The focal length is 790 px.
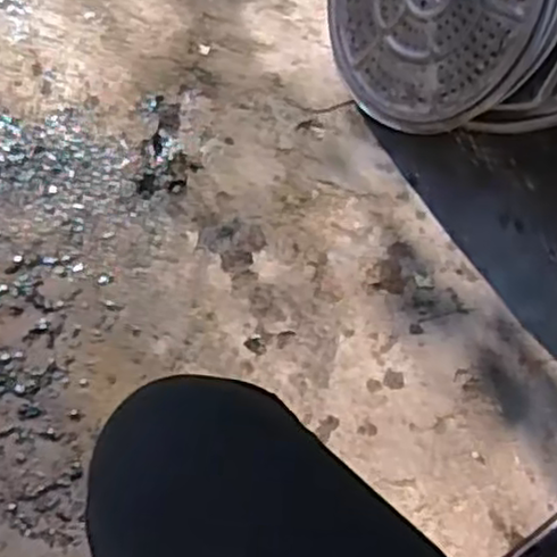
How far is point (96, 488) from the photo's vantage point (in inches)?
16.14

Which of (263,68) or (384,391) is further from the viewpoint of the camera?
(263,68)

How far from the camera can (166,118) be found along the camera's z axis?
1.00 metres

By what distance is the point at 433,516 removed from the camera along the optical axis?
823 millimetres

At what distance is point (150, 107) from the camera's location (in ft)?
3.28

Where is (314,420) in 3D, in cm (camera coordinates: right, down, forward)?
(3.8, 15.3, 85.3)

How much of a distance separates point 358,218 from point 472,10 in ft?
0.84

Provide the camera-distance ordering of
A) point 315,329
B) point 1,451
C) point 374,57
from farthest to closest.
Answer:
point 374,57
point 315,329
point 1,451

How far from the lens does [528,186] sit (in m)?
1.03

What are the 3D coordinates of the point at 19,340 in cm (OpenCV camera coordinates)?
(-28.9, 6.9, 86.5)

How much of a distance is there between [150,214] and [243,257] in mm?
124

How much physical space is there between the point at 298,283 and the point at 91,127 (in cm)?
32.4

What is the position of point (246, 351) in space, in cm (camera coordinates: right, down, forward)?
(-3.7, 8.2, 88.1)

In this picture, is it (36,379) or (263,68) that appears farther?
(263,68)

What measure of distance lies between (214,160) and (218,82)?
0.12 meters

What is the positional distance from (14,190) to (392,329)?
0.47 metres

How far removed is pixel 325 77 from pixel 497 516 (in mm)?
574

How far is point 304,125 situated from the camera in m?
1.01

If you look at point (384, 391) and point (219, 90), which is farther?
point (219, 90)

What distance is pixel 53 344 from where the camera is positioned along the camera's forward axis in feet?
2.85

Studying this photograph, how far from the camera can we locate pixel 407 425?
86.0 centimetres

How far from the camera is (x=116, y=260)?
0.91m

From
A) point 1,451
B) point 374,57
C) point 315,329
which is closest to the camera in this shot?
point 1,451
